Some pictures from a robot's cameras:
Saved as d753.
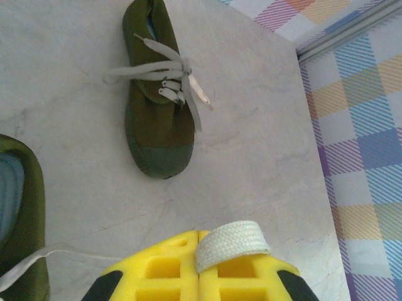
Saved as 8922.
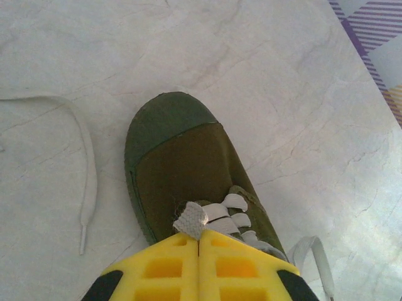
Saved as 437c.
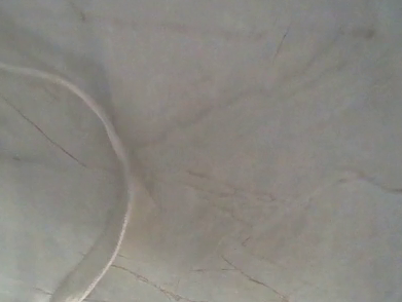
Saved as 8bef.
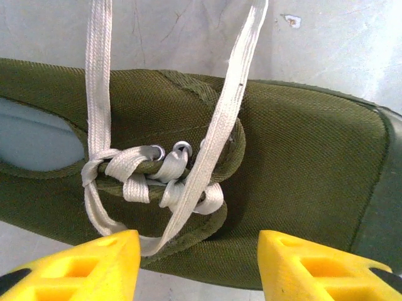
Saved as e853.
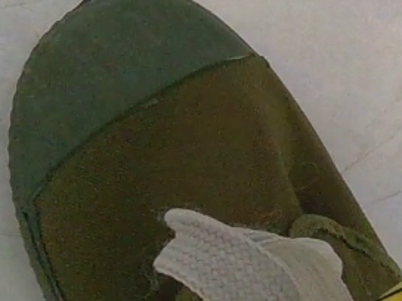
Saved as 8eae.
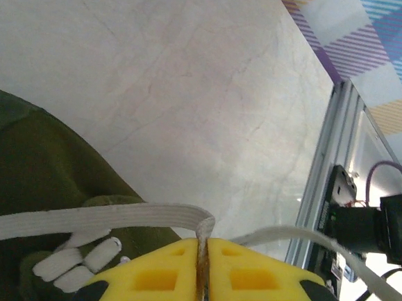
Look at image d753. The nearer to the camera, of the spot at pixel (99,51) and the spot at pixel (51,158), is the spot at pixel (51,158).
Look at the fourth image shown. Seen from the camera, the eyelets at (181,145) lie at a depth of 3.8 inches.
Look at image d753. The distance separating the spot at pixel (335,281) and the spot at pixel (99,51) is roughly 26.3 inches.
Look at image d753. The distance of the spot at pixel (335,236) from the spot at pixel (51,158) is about 25.3 inches.
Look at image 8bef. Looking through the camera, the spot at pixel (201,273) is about 4.6 inches away.
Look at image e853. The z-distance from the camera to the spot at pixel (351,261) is 6.6 inches.
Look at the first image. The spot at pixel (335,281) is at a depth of 22.1 inches.
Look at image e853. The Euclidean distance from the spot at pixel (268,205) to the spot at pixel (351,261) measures 1.2 inches.
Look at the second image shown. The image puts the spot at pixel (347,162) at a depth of 13.9 inches.
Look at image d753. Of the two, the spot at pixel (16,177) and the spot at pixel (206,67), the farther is the spot at pixel (206,67).
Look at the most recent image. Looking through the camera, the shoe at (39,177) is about 5.6 inches away.
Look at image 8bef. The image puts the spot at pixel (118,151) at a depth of 3.7 inches.
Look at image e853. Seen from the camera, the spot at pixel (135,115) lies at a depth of 6.8 inches.
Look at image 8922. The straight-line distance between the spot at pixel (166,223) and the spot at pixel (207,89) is 6.1 inches.
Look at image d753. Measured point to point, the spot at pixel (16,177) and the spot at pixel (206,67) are 13.8 inches apart.
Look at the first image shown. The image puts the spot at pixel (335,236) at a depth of 24.0 inches.
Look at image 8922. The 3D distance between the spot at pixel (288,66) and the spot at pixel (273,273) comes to 13.5 inches.
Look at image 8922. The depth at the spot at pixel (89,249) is 6.9 inches.
